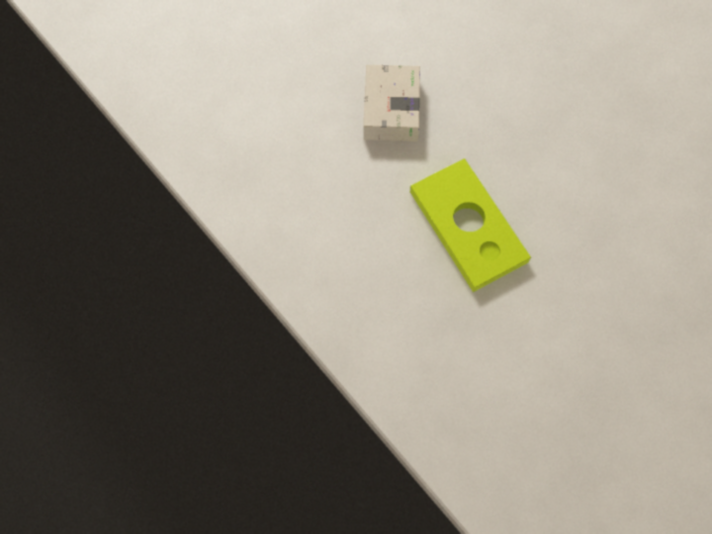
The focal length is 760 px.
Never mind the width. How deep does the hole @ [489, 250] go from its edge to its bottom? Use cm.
0.4 centimetres.

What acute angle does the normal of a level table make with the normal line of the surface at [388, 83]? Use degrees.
0 degrees.

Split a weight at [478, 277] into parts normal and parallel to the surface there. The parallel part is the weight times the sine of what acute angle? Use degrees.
1 degree.

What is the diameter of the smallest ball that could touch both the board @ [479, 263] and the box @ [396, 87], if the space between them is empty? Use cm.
3.9 centimetres.

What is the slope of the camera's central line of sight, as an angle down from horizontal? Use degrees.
70 degrees.

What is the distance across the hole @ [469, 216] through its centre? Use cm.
2.7 centimetres.

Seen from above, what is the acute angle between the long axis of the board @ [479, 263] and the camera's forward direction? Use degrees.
25 degrees.

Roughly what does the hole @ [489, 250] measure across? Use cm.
1.7 centimetres.

